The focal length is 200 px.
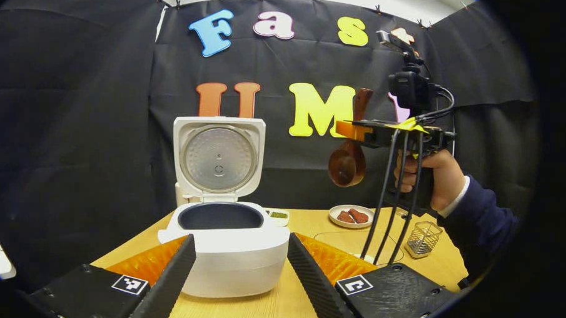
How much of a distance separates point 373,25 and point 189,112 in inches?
46.60

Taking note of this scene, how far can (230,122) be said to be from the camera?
44.0 cm

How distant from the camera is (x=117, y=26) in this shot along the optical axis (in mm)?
480

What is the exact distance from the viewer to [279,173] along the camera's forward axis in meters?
0.91

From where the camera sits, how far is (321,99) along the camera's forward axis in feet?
2.91

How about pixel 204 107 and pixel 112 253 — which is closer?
pixel 112 253

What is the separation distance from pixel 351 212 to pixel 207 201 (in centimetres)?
55.9

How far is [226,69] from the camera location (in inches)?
33.38

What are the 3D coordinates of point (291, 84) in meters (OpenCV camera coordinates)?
(0.048, -0.391, 0.874)

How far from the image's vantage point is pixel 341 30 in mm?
827

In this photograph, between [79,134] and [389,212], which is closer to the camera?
[79,134]

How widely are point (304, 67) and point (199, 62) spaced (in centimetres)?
52.2

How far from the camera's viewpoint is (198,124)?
0.42 m

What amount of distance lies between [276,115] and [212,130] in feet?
1.61

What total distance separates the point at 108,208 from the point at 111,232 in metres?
0.14

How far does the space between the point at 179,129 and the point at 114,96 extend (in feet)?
1.87

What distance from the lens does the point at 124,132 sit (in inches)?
26.60

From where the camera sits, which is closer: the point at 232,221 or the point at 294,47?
the point at 232,221

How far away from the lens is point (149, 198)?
0.82 metres

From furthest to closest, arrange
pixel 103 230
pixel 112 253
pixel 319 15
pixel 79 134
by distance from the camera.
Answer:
pixel 319 15, pixel 103 230, pixel 79 134, pixel 112 253

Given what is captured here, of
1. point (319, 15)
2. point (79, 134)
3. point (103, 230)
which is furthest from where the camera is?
point (319, 15)

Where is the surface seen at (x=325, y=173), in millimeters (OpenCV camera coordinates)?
(200, 80, 917)

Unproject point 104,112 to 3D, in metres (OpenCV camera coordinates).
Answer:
(-0.743, -0.223, 0.566)
